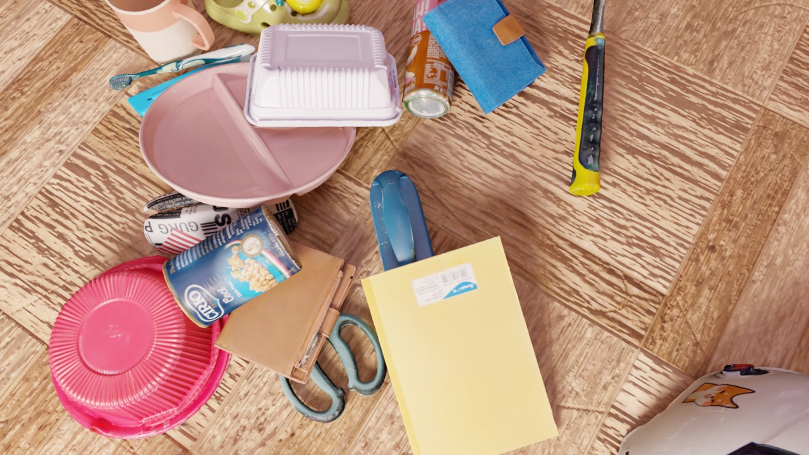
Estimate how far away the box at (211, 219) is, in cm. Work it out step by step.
Opposite edges: (144, 222), (297, 222)
Real span ≈ 16.9 cm
Apparent span = 297 − 144 = 153 px
Focal length ≈ 580 px
Distance = focal length × real span ÷ apparent span = 580 × 16.9 ÷ 153 = 64.1 cm
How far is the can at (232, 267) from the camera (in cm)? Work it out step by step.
Opposite edges: (175, 300), (285, 234)
Real span ≈ 12.5 cm
Apparent span = √((285 − 175)² + (300 − 234)²) = 128 px
Distance = focal length × real span ÷ apparent span = 580 × 12.5 ÷ 128 = 56.6 cm
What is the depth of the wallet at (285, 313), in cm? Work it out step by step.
Opposite edges: (316, 249), (259, 365)
Real span ≈ 13.2 cm
Apparent span = √((316 − 259)² + (365 − 249)²) = 129 px
Distance = focal length × real span ÷ apparent span = 580 × 13.2 ÷ 129 = 59.3 cm
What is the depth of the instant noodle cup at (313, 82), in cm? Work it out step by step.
Opposite edges: (248, 76), (397, 76)
Real span ≈ 16.8 cm
Apparent span = 397 − 248 = 149 px
Distance = focal length × real span ÷ apparent span = 580 × 16.8 ÷ 149 = 65.4 cm
